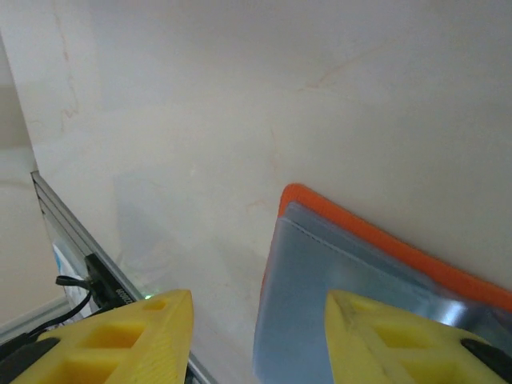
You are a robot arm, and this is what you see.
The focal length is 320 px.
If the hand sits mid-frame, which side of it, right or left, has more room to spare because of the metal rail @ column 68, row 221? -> Right
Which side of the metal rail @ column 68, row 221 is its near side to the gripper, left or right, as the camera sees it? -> Right
